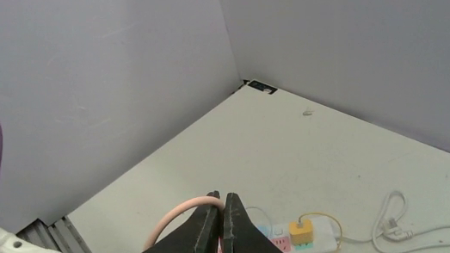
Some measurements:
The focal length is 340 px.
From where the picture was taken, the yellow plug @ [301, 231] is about 60.5 centimetres away.
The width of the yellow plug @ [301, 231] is 4.2 centimetres.
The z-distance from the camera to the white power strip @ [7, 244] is 33.4 centimetres.
